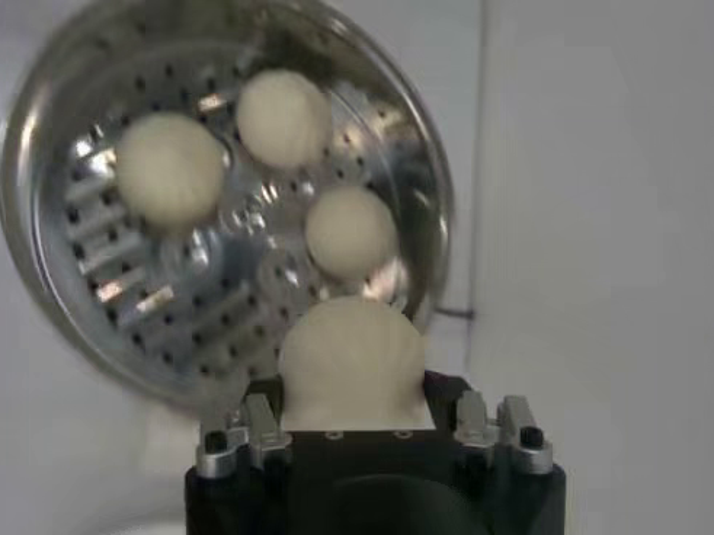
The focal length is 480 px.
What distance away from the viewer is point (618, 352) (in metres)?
0.450

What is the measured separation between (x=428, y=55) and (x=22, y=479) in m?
0.678

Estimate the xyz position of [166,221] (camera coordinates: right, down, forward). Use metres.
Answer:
(-0.134, -0.032, 0.330)

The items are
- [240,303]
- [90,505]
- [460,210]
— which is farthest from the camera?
[460,210]

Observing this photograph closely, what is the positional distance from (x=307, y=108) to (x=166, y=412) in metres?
0.238

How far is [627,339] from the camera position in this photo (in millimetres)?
446

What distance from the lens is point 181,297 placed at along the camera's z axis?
0.343 meters

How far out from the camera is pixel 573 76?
0.563 metres

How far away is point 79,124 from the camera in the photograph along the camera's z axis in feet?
1.079

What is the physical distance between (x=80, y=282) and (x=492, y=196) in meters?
0.507

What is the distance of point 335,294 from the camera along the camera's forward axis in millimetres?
399

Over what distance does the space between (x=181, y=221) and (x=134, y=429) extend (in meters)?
0.234

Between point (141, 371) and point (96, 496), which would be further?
point (96, 496)

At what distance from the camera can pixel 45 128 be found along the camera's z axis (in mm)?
288

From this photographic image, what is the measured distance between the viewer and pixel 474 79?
706mm

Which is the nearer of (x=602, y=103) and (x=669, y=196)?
(x=669, y=196)

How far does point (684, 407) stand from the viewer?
1.287ft

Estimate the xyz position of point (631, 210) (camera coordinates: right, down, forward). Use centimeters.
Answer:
(26.2, -5.5, 46.8)

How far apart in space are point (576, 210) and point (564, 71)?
17.5 centimetres

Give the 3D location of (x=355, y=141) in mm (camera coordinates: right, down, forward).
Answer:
(-2, -107, 413)

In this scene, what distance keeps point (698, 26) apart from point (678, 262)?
0.708 ft

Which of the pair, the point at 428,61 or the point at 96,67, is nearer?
the point at 96,67

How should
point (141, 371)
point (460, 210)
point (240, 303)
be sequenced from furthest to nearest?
point (460, 210) → point (240, 303) → point (141, 371)
